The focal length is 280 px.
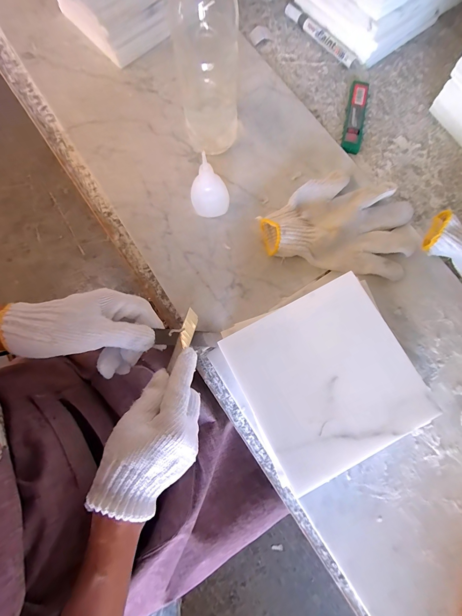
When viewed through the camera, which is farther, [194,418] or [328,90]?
[328,90]

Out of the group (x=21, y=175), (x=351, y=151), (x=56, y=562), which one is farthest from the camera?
(x=21, y=175)

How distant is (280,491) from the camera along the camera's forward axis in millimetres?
313

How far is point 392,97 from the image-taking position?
1.343ft

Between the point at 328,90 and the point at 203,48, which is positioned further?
the point at 328,90

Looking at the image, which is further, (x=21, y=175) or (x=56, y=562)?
(x=21, y=175)

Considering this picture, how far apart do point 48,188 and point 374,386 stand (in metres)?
1.564

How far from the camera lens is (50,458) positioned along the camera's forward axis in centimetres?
25.8

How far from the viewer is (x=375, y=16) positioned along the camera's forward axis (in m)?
0.364

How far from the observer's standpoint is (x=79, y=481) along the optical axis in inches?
10.46

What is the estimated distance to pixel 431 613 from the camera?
0.895 ft

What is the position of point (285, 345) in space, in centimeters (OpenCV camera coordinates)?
(5.2, 3.6, 26.8)

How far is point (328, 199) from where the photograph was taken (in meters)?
0.342

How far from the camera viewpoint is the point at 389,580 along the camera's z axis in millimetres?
283

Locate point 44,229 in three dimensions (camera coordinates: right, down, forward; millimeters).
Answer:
(-843, -356, 1268)

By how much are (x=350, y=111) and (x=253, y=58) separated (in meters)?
0.169

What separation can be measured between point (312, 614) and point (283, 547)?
19.6cm

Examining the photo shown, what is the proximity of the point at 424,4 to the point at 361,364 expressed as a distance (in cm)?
51.6

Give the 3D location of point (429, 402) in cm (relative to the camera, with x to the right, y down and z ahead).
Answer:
(18.1, 8.6, 25.6)

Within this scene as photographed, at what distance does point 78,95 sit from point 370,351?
1.670 ft

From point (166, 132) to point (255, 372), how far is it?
1.154 ft

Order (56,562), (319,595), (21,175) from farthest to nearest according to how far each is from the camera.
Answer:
(21,175) → (319,595) → (56,562)

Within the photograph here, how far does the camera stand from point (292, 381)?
264mm
